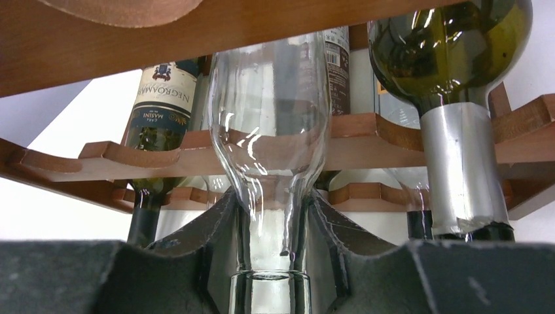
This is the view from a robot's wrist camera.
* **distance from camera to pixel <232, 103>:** 12.5 cm
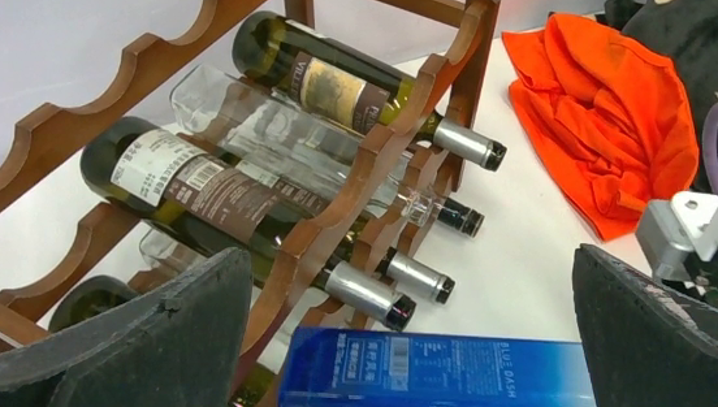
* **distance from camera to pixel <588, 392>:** 33.6 cm
